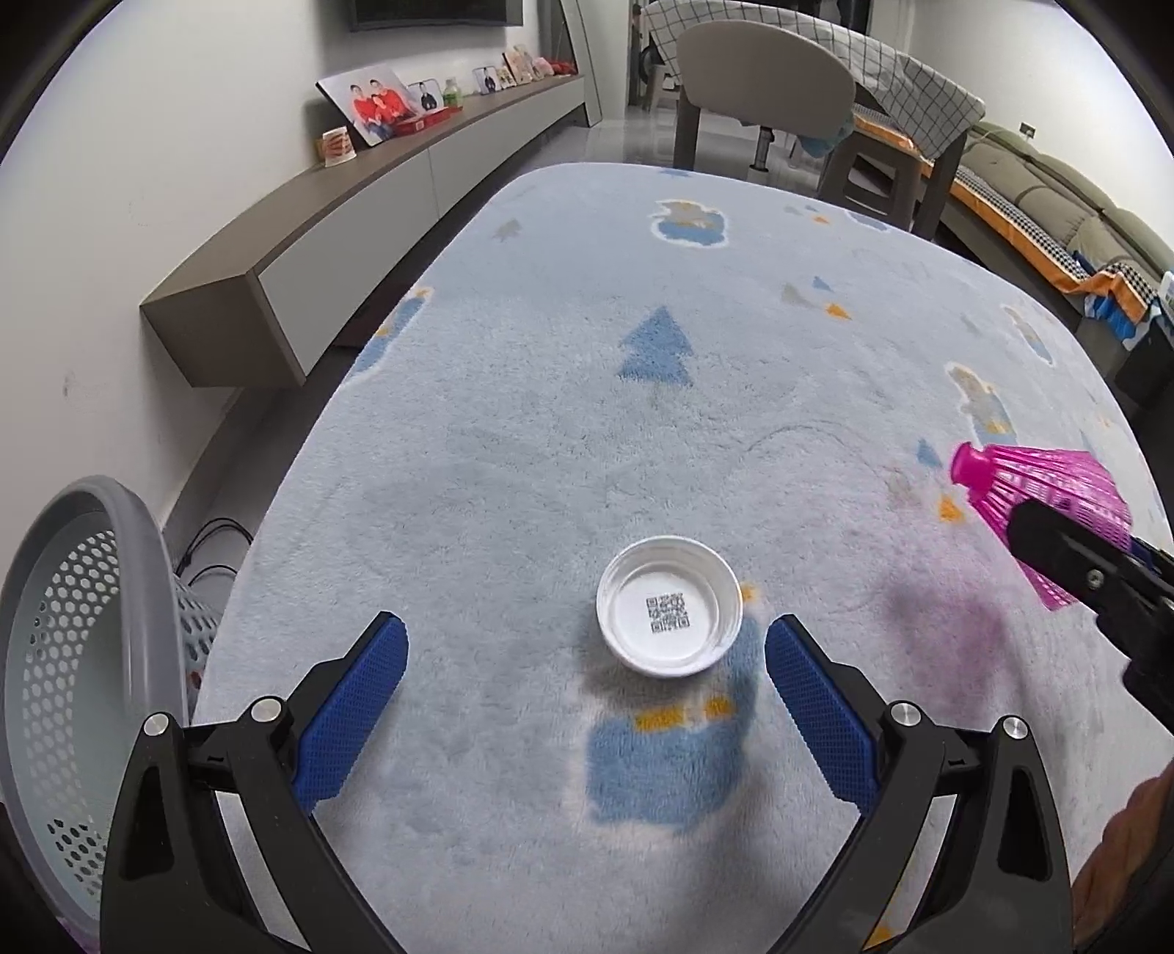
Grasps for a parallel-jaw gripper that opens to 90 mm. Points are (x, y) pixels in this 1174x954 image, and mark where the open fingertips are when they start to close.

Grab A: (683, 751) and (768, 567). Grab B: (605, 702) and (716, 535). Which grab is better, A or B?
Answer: B

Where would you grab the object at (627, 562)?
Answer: [[574, 559], [759, 661]]

